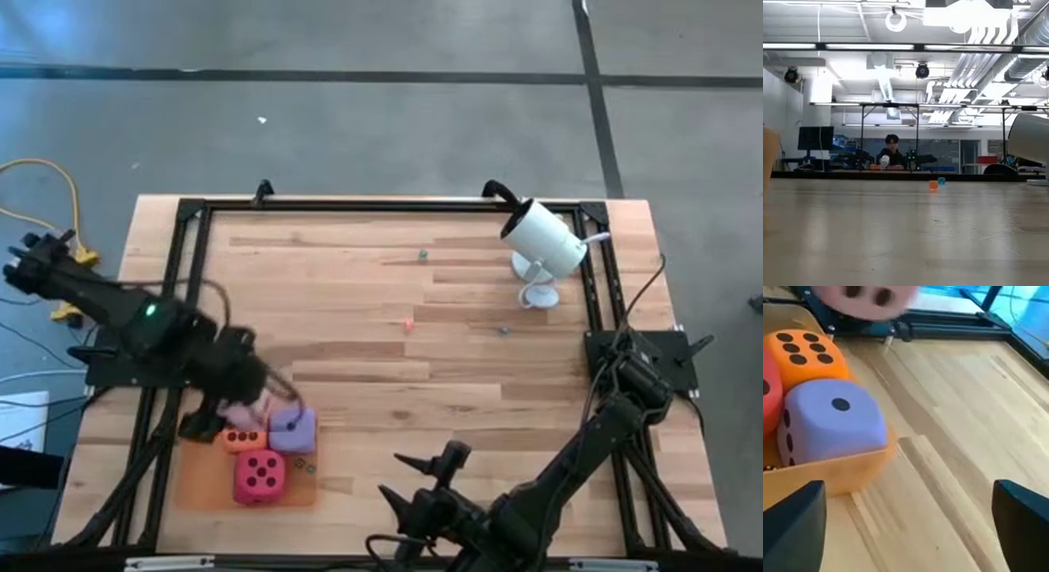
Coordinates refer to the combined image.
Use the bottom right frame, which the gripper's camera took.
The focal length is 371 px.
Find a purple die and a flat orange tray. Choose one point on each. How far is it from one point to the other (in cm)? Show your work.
Purple die: at (832, 420), depth ≈ 30.9 cm
Flat orange tray: at (783, 481), depth ≈ 28.6 cm
Gap in the image plane ≈ 5.9 cm
Depth gap = 30.9 − 28.6 = 2.3 cm
Distance = √(gap in the image plane² + depth gap²) = √(5.9² + 2.3²) = 6.3 cm
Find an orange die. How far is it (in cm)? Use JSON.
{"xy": [807, 354], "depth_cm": 36.0}
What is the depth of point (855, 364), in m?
0.537
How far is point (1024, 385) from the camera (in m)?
0.656
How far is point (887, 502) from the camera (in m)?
0.372
